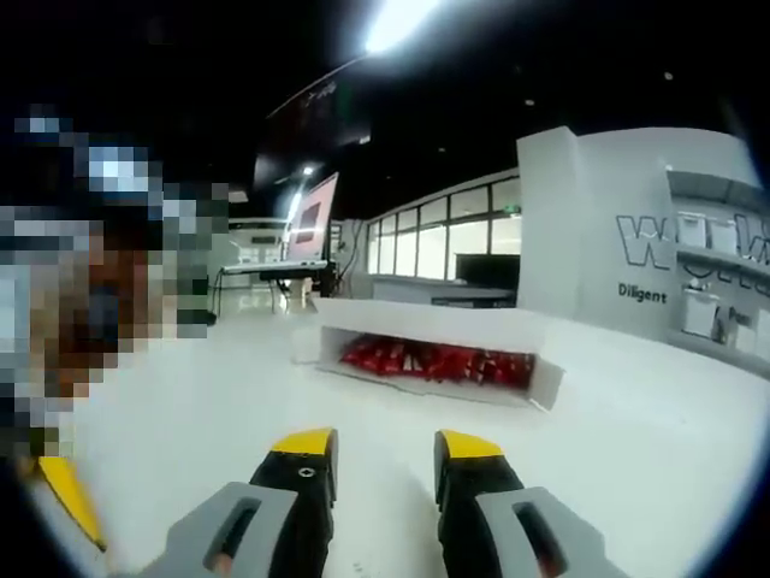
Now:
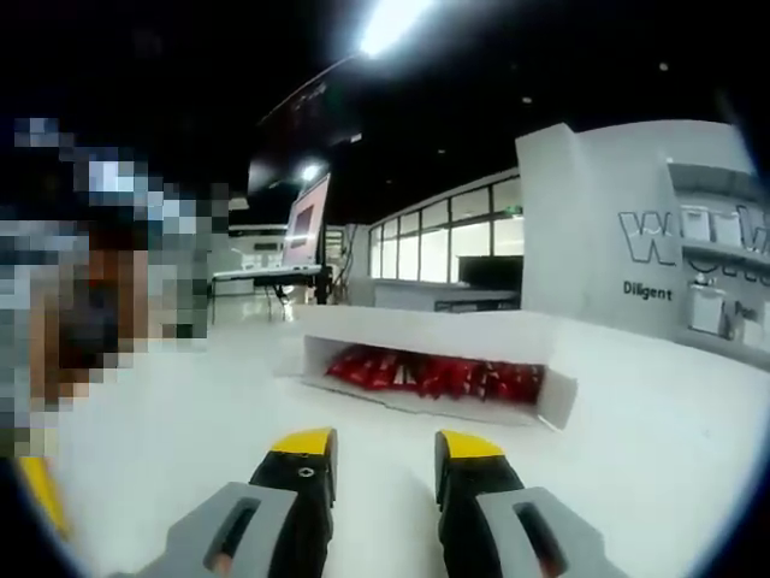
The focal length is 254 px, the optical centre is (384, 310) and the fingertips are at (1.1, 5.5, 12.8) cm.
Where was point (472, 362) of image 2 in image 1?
[472, 350]
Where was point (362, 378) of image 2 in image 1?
[375, 365]
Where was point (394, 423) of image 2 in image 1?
[402, 405]
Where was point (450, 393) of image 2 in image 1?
[452, 377]
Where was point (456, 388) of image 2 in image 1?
[458, 373]
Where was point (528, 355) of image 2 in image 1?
[521, 345]
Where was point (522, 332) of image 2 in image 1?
[519, 327]
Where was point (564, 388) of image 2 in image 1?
[553, 375]
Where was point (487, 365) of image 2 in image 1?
[485, 353]
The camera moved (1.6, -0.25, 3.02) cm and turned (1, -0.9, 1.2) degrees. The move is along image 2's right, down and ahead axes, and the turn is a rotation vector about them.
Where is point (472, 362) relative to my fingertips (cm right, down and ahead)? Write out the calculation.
Same point in image 1: (472, 350)
Lens distortion: small
Without the rotation = (472, 350) rotated by (-1, 0.9, -1.2) degrees = (478, 353)
Shift in y = 353 − 362 = -9 px, too small to triangulate
Depth ≈ 22.5 cm
Right of the camera ≈ 8.2 cm
Down from the camera ≈ 4.8 cm
From the fingertips = (right, down, depth) − fingertips = (8.2, 4.8, 22.5) − (1.1, 5.5, 12.8) = (7.1, -0.7, 9.7) cm
Would closing now pinch that exact spot? no
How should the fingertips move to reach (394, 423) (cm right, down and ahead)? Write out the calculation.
Same point in image 1: (402, 405)
Lens distortion: too large to triangulate
Depth ≈ 18.9 cm
Right of the camera ≈ 0.7 cm
Down from the camera ≈ 9.0 cm
From the fingertips = (right, down, depth) − fingertips = (0.7, 9.0, 18.9) − (1.1, 5.5, 12.8) = (-0.4, 3.5, 6.1) cm
Would closing now pinch that exact spot? no
